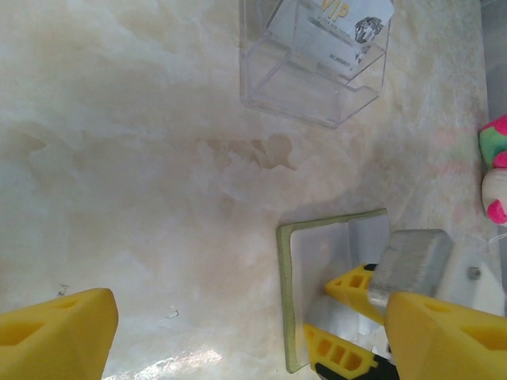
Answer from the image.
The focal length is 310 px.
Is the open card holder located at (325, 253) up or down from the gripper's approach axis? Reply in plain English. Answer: For pointing at the open card holder located at (325, 253), the required vertical shift in the gripper's frame is down.
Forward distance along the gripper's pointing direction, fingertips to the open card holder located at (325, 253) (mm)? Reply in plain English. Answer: The approach-axis offset between the TCP and the open card holder located at (325, 253) is 131mm.
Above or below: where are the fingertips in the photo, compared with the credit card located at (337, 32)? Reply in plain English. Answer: In the photo, the fingertips are below the credit card located at (337, 32).
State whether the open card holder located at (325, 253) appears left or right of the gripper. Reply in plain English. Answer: To line up with the open card holder located at (325, 253), the gripper must shift right.
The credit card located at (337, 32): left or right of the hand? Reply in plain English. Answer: Relative to the gripper, the credit card located at (337, 32) is on the right.
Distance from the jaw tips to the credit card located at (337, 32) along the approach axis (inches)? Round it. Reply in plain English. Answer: Measured along the approach axis, the fingertips are short of the credit card located at (337, 32) by 7in.
